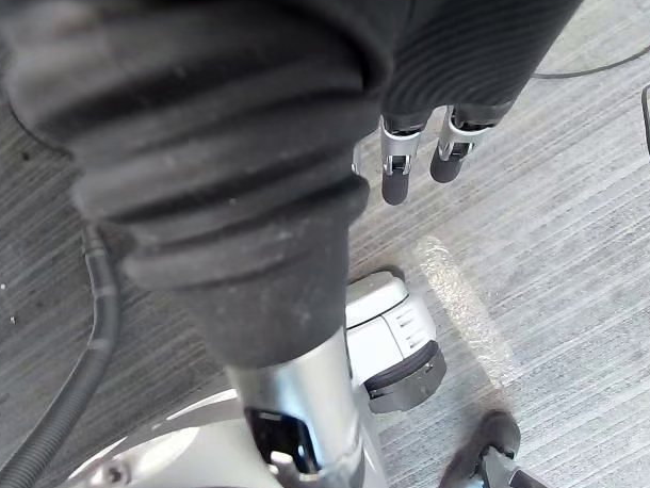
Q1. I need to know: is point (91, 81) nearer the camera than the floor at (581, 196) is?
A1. yes

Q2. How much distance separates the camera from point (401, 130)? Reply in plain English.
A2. It's roughly 13.1 centimeters from the lens.

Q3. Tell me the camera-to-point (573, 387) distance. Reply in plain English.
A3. Close to 59.0 centimeters.

